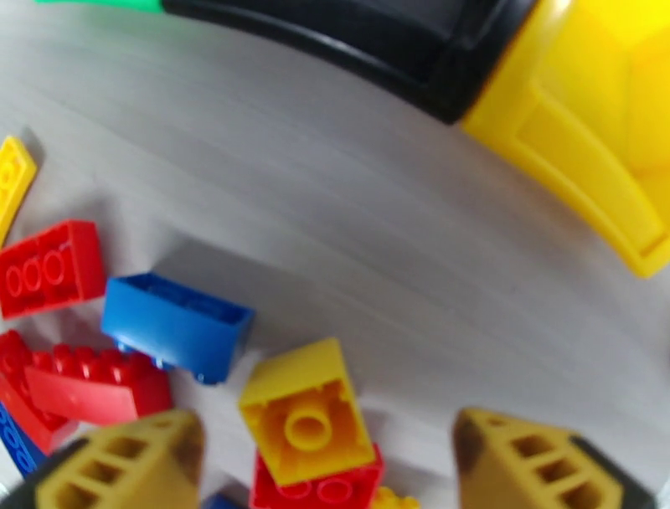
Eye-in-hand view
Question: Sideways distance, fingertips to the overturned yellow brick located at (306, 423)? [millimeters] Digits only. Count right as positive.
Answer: -10

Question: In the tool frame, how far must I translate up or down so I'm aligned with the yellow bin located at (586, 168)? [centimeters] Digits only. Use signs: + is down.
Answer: -7.0

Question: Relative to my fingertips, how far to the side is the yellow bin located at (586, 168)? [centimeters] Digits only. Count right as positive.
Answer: 8.5

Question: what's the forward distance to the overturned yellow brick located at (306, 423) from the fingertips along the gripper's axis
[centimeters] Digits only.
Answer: 0.7

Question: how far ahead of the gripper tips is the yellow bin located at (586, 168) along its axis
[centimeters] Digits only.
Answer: 3.8

